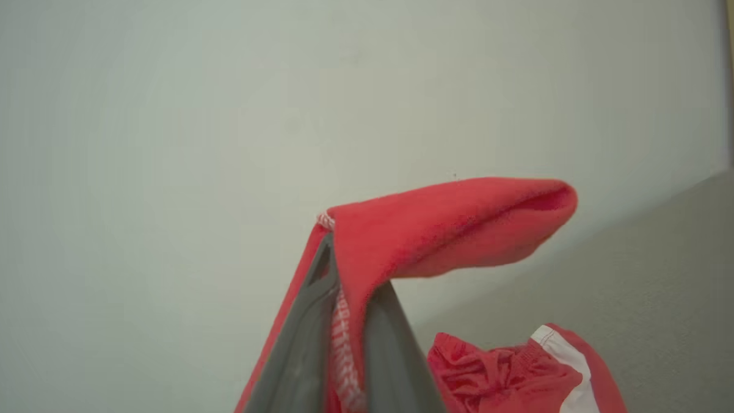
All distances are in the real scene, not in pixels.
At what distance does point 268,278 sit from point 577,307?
1.757 feet

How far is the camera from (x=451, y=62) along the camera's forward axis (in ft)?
1.979

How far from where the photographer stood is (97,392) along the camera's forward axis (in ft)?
1.802

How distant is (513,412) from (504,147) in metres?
0.538

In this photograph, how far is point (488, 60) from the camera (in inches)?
24.24

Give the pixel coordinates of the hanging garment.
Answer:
(444, 234)

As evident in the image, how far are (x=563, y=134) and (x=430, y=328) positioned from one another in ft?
1.706

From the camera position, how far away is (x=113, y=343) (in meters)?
0.546

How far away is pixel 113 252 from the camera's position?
1.731ft

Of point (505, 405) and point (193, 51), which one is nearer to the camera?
point (505, 405)

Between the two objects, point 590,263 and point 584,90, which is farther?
point 584,90

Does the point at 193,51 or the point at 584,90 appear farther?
the point at 584,90

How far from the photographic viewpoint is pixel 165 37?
503 millimetres

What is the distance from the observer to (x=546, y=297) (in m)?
0.460

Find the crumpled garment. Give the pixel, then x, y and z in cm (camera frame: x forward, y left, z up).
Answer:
(505,381), at (25.6, -12.6, -15.9)

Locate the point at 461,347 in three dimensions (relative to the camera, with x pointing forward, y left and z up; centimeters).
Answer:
(30.0, -9.9, -14.7)

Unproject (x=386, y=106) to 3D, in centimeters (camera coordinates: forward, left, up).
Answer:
(59.1, -3.6, 19.1)

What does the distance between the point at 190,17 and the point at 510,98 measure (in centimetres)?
61.5

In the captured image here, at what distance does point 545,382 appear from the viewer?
0.807 feet

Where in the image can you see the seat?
(669, 265)
